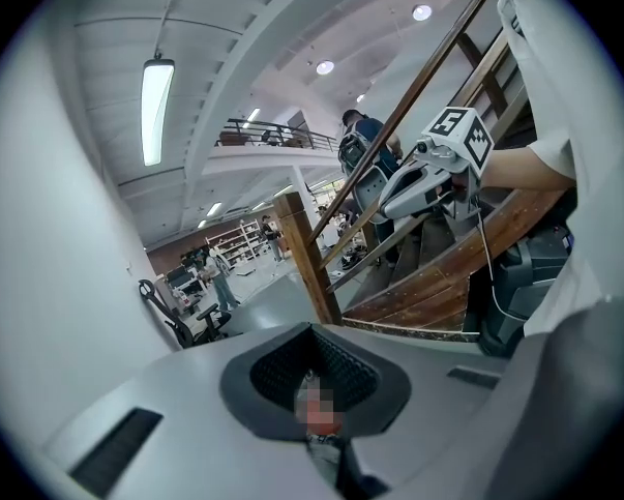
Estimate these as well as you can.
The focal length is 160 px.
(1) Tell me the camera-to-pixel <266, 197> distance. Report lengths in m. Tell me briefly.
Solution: Maybe 5.51m.
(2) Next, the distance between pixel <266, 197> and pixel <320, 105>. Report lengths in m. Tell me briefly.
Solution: Roughly 4.48m.
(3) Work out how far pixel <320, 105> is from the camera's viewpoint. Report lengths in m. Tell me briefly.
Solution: Estimated at 5.02m.
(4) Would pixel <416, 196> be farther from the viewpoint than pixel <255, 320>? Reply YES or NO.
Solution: NO
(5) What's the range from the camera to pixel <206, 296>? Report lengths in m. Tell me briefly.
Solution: The depth is 4.48m.
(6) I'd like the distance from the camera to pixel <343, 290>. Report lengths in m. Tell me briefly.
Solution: Roughly 2.09m from the viewpoint.
